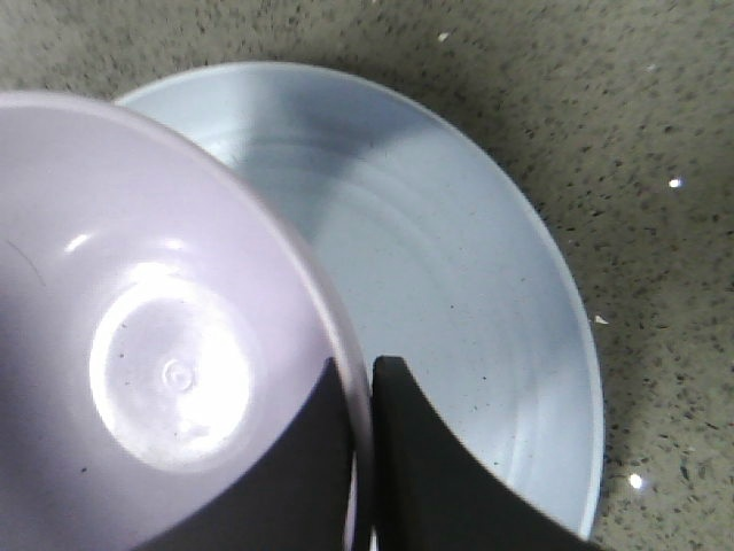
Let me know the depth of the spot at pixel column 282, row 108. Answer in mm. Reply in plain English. Seen from the camera, the spot at pixel column 282, row 108 lies at a depth of 196 millimetres.
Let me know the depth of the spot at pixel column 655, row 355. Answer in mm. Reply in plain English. Seen from the camera, the spot at pixel column 655, row 355 lies at a depth of 188 millimetres.
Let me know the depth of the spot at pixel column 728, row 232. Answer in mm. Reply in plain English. Seen from the camera, the spot at pixel column 728, row 232 lies at a depth of 187 millimetres.
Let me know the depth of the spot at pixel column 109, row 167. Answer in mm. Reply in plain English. Seen from the camera, the spot at pixel column 109, row 167 lies at a depth of 122 millimetres.
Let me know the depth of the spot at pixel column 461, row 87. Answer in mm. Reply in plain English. Seen from the camera, the spot at pixel column 461, row 87 lies at a depth of 205 millimetres.
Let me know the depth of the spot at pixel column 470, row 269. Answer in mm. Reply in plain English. Seen from the camera, the spot at pixel column 470, row 269 lies at a depth of 189 millimetres.
